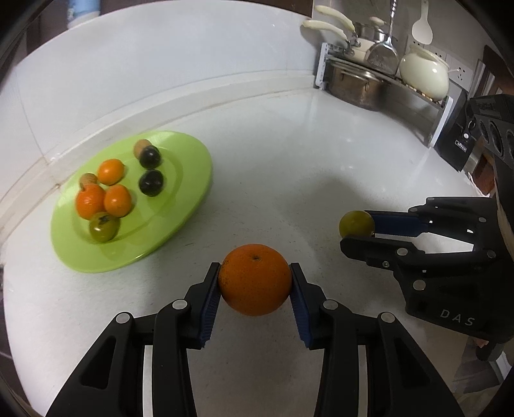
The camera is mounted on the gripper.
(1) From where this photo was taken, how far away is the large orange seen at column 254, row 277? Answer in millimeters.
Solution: 95 millimeters
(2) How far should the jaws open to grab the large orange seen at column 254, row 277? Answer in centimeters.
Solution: 4.0 centimeters
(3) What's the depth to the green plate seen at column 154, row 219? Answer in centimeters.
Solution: 16.4 centimeters
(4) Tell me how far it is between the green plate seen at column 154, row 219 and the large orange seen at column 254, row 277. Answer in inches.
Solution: 4.7 inches
